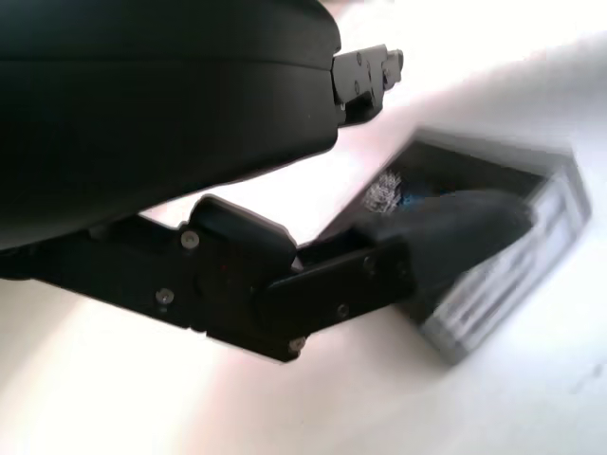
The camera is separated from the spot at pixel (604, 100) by 8.1 inches.
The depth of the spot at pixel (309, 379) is 7.7 inches.
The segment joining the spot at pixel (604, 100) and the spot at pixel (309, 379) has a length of 8.8 inches.
